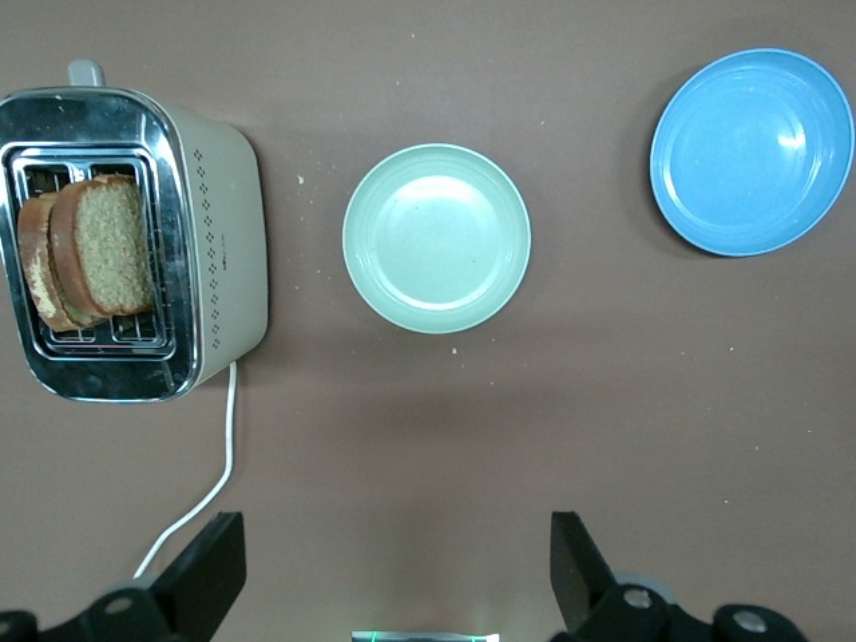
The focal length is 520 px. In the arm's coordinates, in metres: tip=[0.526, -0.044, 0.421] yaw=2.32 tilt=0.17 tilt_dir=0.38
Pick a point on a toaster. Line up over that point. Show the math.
Toaster: pixel (75, 133)
Spot straight below the gripper: (446, 288)
Gap right in the picture ~ -0.268 m
Gap up in the picture ~ 0.152 m
Picture right, in the arm's axes = (cos(yaw), sin(yaw)) = (cos(2.32), sin(2.32)) = (-0.681, 0.732)
Picture up, in the arm's axes = (-sin(yaw), cos(yaw)) = (-0.732, -0.681)
Move = gap right * picture right + gap up * picture up = -0.268 * (-0.681, 0.732) + 0.152 * (-0.732, -0.681) = (0.071, -0.300) m
New position = tip + move = (0.526, -0.044) + (0.071, -0.300) = (0.597, -0.344) m
Length of the move = sqrt(0.071**2 + (-0.300)**2) = 0.308 m
Lined up already (within 0.02 m)? 0.308 >= 0.02, so no
